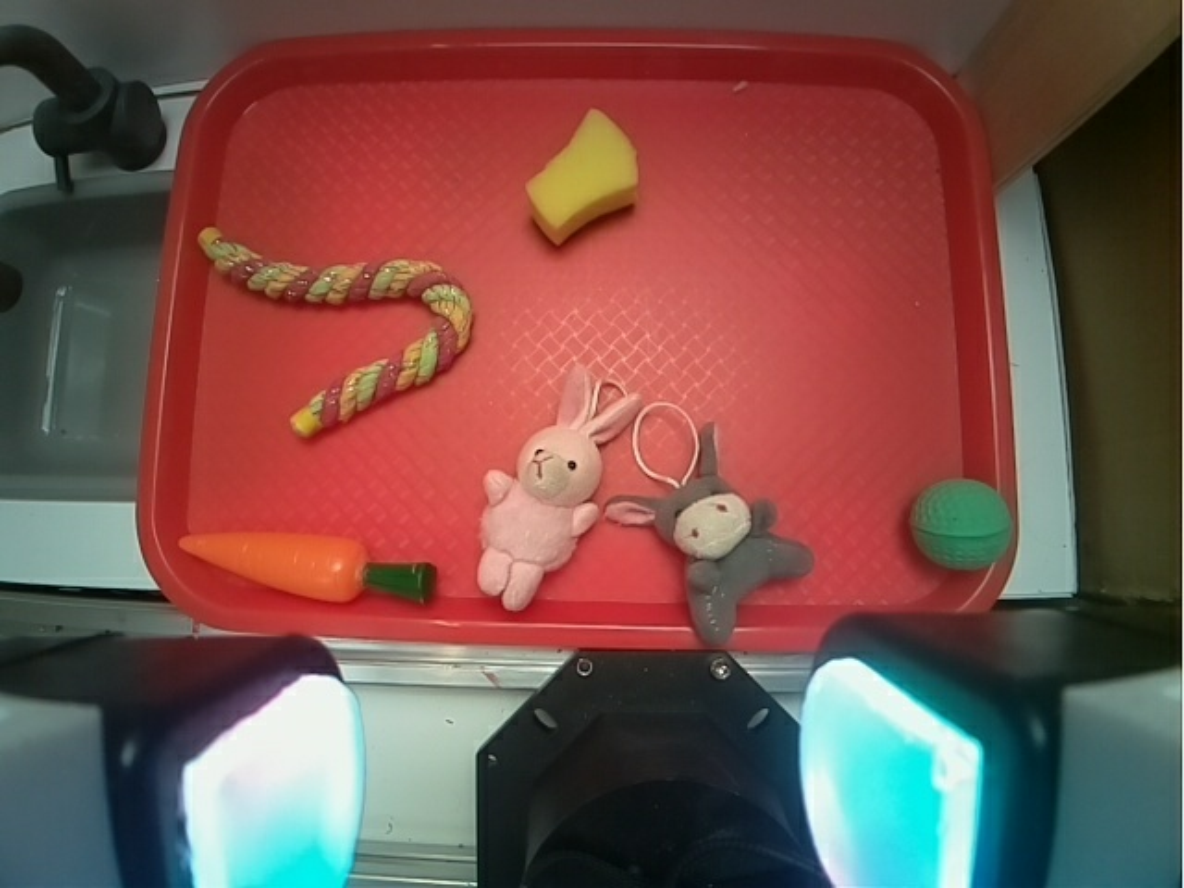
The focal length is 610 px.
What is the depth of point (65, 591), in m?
0.31
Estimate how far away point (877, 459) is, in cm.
28.1
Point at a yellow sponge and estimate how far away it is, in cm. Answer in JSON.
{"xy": [585, 176], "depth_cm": 27.5}
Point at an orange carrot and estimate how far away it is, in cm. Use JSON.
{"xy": [306, 565], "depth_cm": 26.8}
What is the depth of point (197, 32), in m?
0.30
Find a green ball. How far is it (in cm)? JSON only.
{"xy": [962, 522], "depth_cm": 24.9}
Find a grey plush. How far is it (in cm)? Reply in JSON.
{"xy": [715, 530], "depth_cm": 24.6}
